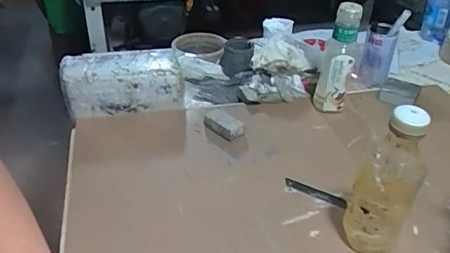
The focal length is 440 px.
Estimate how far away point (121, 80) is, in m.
0.792
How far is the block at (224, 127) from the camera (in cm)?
77.1
